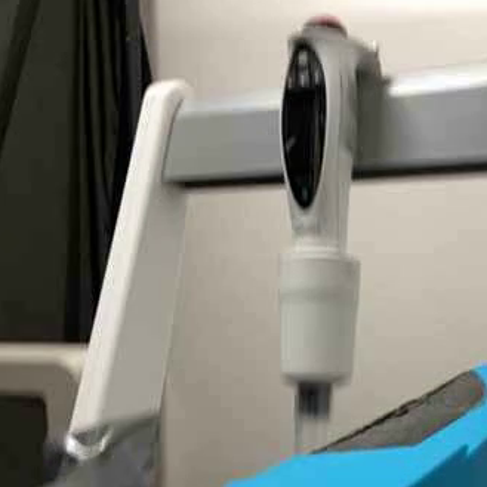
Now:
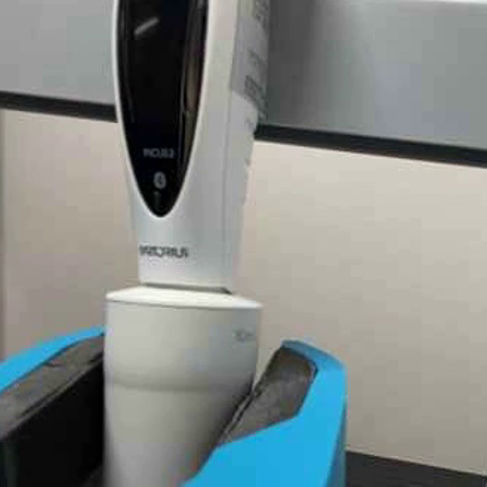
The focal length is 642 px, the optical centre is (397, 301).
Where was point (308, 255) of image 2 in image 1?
[407, 329]
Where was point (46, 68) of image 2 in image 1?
[241, 160]
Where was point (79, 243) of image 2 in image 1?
[221, 342]
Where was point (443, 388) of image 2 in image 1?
out of view
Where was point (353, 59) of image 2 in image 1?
[405, 126]
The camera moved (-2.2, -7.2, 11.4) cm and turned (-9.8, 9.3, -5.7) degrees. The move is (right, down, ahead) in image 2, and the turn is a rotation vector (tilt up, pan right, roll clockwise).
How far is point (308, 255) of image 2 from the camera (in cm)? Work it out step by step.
Match in image 1: (407, 329)
Lens distortion: small
With the camera's turn undone = (407, 329) rotated by (9.8, -9.3, 5.7) degrees = (304, 214)
Parallax in y = 214 - 255 = -41 px
Pixels from centre = 214 - 301 = -87 px
Depth = (focal length · move down - pixels from centre · move ahead) / parallax = (642 · (-7.2) - (-87) · 11.4) / (-41) = (-4622.4 - (-991.8)) / (-41) = -3630.6 / (-41) = 88.6 cm
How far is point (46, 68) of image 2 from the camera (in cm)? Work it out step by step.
Match in image 1: (241, 160)
Lens distortion: too large to triangulate
Depth ≈ 18.9 cm
